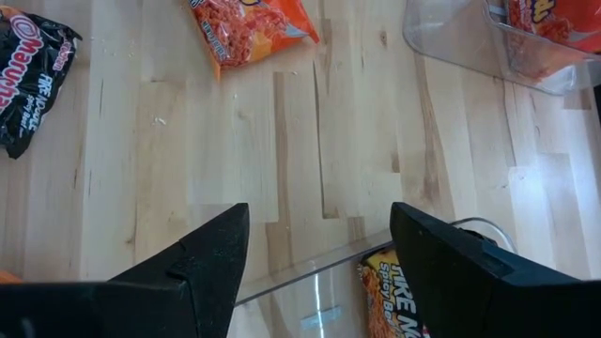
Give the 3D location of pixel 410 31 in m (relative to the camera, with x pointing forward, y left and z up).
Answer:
(0.353, -0.130, 0.158)

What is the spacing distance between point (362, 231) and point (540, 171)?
22.7cm

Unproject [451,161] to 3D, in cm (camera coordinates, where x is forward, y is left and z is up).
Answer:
(33.7, -16.8, 0.7)

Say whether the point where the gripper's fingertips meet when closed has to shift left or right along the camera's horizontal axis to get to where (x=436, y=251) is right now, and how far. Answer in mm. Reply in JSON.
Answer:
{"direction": "right", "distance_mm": 25}

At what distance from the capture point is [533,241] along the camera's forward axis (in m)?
0.338

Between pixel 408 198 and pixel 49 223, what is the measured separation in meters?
0.341

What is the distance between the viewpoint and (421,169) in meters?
0.330

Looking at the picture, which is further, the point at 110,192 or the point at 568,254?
the point at 568,254

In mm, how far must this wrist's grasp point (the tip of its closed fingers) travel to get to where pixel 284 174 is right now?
200

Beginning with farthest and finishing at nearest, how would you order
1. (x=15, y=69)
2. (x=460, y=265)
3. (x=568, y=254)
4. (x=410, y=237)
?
(x=568, y=254) > (x=15, y=69) > (x=410, y=237) > (x=460, y=265)

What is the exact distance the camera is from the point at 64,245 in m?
0.268

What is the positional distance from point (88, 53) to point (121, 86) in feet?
0.151

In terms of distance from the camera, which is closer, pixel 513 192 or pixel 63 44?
pixel 63 44

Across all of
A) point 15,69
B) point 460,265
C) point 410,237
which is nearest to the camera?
point 460,265

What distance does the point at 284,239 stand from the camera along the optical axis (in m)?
0.298

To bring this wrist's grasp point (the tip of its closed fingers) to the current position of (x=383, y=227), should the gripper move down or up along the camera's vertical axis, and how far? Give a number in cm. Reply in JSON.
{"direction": "down", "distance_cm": 4.2}

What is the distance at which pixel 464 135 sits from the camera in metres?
0.344

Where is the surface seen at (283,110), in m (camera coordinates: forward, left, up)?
(0.317, 0.015, 0.059)

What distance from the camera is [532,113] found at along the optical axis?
36.2 cm

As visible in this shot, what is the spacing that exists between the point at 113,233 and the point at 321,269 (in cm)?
19.5

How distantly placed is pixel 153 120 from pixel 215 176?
0.081 metres

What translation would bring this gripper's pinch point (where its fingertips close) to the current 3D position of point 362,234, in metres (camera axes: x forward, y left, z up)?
(0.201, -0.055, -0.048)

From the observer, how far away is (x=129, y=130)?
0.952 feet

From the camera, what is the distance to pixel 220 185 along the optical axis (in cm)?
29.6

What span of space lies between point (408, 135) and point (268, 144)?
0.152 m

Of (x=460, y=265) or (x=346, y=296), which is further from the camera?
(x=346, y=296)

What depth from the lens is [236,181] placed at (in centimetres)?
29.9
